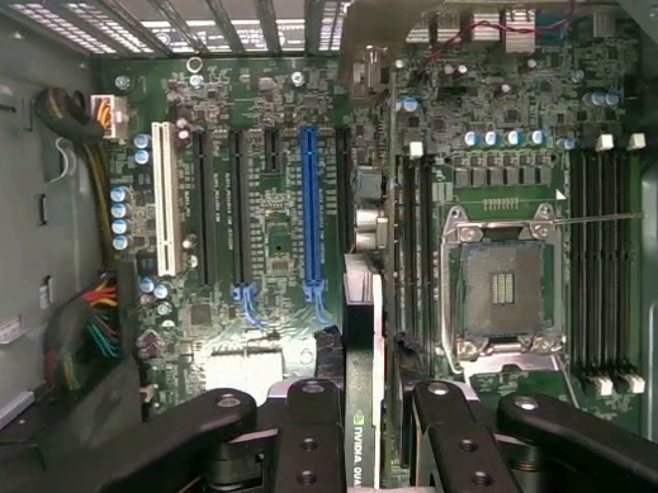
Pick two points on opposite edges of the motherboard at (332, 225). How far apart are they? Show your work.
Real span ≈ 31.6 cm
Edge pixels: (112, 227), (637, 224)
Span in the image = √((637 − 112)² + (227 − 224)²) = 525 px
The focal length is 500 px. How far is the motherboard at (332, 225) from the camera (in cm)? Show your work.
Distance = focal length × real span / span in the image = 500 × 31.6 / 525 = 30.1 cm
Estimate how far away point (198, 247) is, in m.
0.29
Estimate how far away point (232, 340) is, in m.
0.29
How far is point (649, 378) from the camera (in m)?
0.31
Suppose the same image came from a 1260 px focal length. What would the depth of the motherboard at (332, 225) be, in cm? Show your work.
Distance = focal length × real span / span in the image = 1260 × 31.6 / 525 = 75.8 cm
